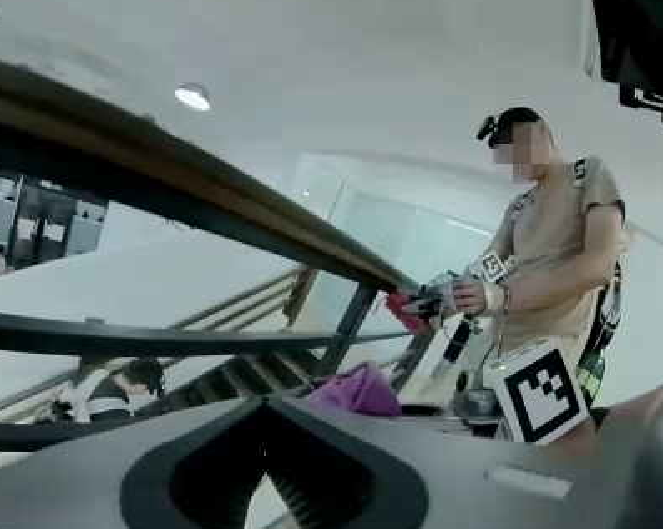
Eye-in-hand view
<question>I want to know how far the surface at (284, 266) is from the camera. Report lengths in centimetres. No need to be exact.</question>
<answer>Roughly 263 centimetres.</answer>
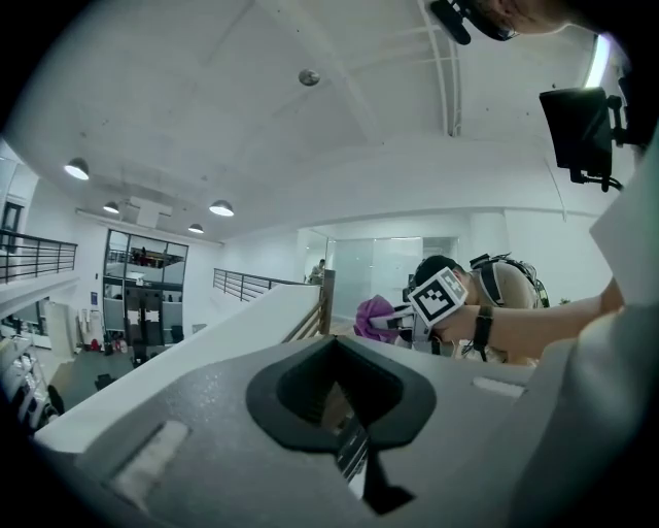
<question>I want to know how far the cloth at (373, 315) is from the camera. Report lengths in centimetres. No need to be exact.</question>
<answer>Roughly 31 centimetres.</answer>
